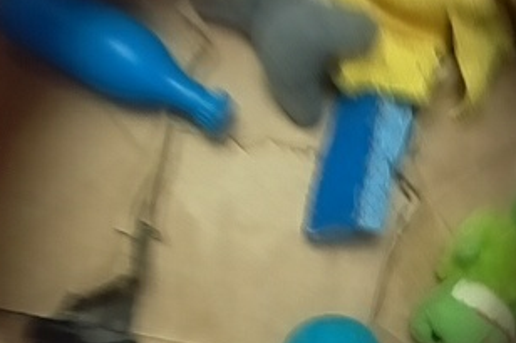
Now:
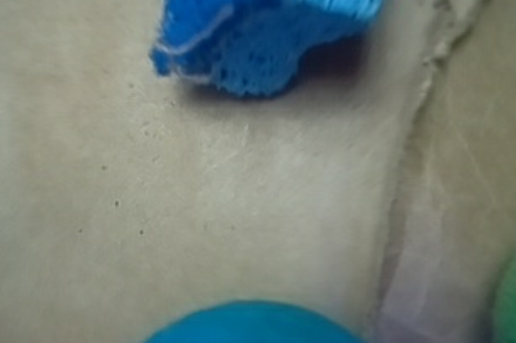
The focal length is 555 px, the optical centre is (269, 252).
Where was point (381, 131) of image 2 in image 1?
[377, 256]
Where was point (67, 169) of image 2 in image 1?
[258, 263]
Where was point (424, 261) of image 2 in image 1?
[391, 305]
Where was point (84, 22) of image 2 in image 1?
[267, 208]
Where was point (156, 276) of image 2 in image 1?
[290, 306]
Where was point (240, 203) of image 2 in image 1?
[323, 280]
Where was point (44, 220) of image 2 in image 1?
[247, 282]
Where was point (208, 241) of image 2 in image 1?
[311, 294]
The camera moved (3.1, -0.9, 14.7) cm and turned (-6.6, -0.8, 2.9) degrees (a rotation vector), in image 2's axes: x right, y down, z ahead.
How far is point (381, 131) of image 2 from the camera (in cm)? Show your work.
Match in image 1: (377, 256)
Lens distortion: small
Without the rotation = (377, 256) rotated by (6.6, 0.8, -2.9) degrees = (384, 186)
Parallax in y = 186 - 131 = 55 px
Pixels from centre = 186 - 252 = -66 px
Depth = (focal length * move down - pixels from centre * move ahead) / parallax = (555 * (-0.9) - (-66) * 14.7) / 55 = (-499.5 - (-970.2)) / 55 = 470.7 / 55 = 8.6 cm
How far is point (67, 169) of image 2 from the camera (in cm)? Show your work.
Match in image 1: (258, 263)
Lens distortion: small
Without the rotation = (258, 263) rotated by (6.6, 0.8, -2.9) degrees = (265, 199)
Parallax in x = 265 - 67 = 198 px
Pixels from centre = 265 - 269 = -4 px
Depth = (focal length * move right - pixels from centre * move ahead) / parallax = (555 * 3.1 - (-4) * 14.7) / 198 = (1720.5 - (-58.8)) / 198 = 1779.3 / 198 = 9.0 cm
